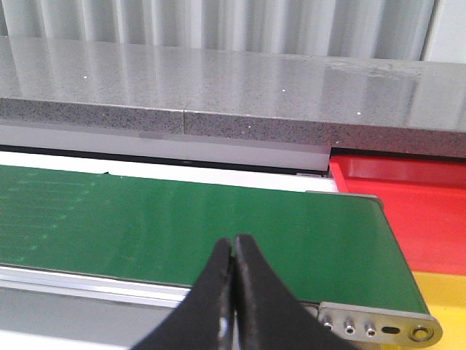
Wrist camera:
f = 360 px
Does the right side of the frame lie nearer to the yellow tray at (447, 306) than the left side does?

Yes

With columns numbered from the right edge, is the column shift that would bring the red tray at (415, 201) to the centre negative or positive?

Positive

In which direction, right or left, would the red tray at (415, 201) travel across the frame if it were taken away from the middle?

Right

